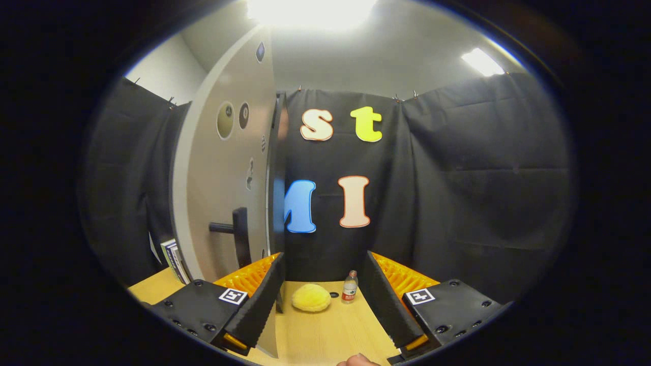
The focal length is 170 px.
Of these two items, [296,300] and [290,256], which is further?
[290,256]

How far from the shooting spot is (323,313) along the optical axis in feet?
1.67

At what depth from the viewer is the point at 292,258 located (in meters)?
0.81

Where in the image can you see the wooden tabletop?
[325,335]

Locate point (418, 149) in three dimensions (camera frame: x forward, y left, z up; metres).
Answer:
(0.827, -0.501, 0.260)

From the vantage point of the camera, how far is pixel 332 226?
2.805ft

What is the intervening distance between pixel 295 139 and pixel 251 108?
0.59 meters

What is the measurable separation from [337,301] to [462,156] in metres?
0.98

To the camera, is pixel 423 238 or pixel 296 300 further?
pixel 423 238

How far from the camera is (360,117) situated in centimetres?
89.4

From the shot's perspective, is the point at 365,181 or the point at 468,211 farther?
the point at 365,181

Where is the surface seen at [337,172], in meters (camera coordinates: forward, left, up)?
(0.870, -0.040, 0.103)

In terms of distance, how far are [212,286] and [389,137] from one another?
1.01 meters

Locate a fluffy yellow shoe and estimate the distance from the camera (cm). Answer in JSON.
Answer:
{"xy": [311, 297], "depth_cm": 55.9}

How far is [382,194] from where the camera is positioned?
0.87 metres

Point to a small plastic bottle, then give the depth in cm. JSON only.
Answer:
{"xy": [349, 287], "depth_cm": 56.9}

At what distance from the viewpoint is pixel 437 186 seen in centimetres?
73.2

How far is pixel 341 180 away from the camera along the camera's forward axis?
2.852 ft

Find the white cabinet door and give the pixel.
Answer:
(224, 178)

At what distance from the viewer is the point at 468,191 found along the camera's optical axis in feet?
1.95

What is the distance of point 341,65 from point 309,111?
68.3cm
